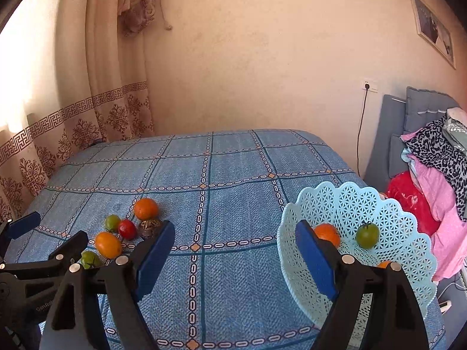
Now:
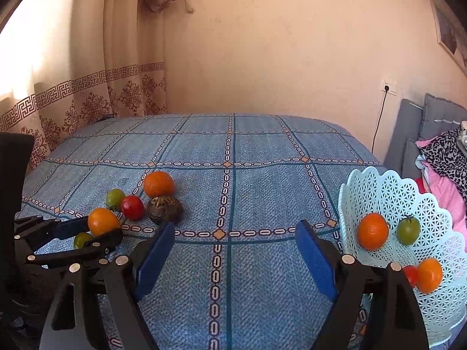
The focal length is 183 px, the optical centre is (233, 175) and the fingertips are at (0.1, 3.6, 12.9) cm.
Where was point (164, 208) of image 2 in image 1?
[151, 229]
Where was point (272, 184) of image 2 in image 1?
[240, 202]
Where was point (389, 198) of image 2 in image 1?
[348, 206]
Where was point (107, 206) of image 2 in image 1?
[106, 229]
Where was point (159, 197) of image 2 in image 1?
[147, 220]
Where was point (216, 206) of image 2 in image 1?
[193, 225]
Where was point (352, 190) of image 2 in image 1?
[304, 205]
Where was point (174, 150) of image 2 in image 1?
[158, 175]
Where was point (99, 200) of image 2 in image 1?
[99, 225]
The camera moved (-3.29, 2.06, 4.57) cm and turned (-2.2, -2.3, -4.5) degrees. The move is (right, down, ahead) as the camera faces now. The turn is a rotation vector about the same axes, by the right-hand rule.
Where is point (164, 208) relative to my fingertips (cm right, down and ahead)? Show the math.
Same point in image 1: (151, 229)
Lens distortion: too large to triangulate
Depth ≈ 18.2 cm
Right of the camera ≈ -7.3 cm
Down from the camera ≈ 3.6 cm
From the fingertips = (right, down, depth) - fingertips = (-7.3, 3.6, 18.2) - (0.1, 3.6, 12.9) = (-7.4, 0.0, 5.3) cm
Between the fingers? no
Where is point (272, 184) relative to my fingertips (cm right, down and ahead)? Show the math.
Same point in image 1: (240, 202)
Lens distortion: small
Corrected for the turn = (240, 202) rotated by (2.2, 2.3, 4.5) degrees = (245, 196)
Parallax in x = 245 - 272 = -27 px
Pixels from centre = 245 - 233 = 12 px
Depth = (focal length · move right - pixels from centre · move ahead) / parallax = (183 · (-3.29) - 12 · 4.57) / (-27) = (-602.07 - 54.84) / (-27) = -656.91 / (-27) = 24.3 cm
Right of the camera = (x - centre x) · depth / focal length = (272 - 233) · 24.3 / 183 = 5.2 cm
Down from the camera = (y - centre y) · depth / focal length = (184 - 175) · 24.3 / 183 = 1.2 cm
From the fingertips = (right, down, depth) - fingertips = (5.2, 1.2, 24.3) - (0.1, 3.6, 12.9) = (5.1, -2.4, 11.4) cm
Between the fingers? no
